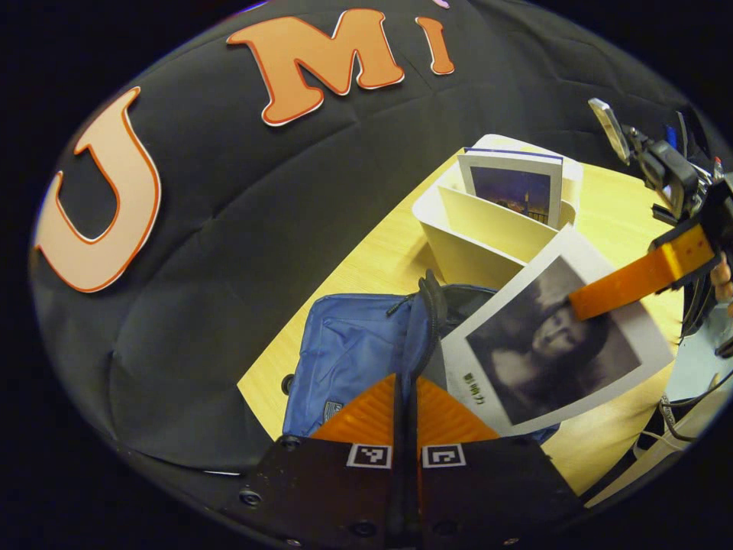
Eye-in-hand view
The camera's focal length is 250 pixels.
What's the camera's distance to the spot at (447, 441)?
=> about 6.8 centimetres
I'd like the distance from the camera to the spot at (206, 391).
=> about 43.0 centimetres
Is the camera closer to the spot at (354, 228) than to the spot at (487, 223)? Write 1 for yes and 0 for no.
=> 0
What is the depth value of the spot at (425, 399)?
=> about 10.4 centimetres
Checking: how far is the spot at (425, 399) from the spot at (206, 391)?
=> about 58.4 centimetres
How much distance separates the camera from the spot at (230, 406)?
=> about 48.5 centimetres
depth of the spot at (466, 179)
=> about 35.7 centimetres
